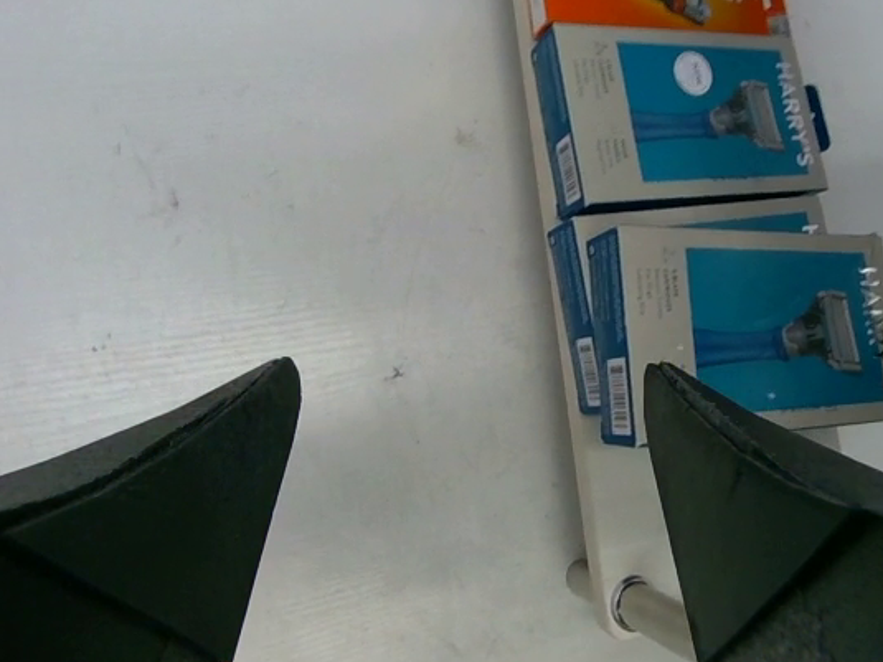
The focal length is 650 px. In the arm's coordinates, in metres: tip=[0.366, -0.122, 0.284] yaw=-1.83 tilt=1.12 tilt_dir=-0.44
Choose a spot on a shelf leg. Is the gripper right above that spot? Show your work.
Shelf leg: pixel (642, 611)
Spot straight below the gripper: (335, 408)
Gap right in the image ~ 0.161 m
Gap up in the image ~ -0.108 m
Image right, in the arm's axes = (cos(yaw), sin(yaw)) = (cos(-1.83), sin(-1.83)) = (-0.256, -0.967)
Image up, in the arm's axes = (-sin(yaw), cos(yaw)) = (0.967, -0.256)
Move = gap right * image right + gap up * image up = 0.161 * (-0.256, -0.967) + (-0.108) * (0.967, -0.256) = (-0.146, -0.128) m
New position = tip + move = (0.366, -0.122) + (-0.146, -0.128) = (0.220, -0.250) m
Distance to move = sqrt((-0.146)**2 + (-0.128)**2) = 0.194 m
Lined up (within 0.02 m)? 0.194 >= 0.02, so no
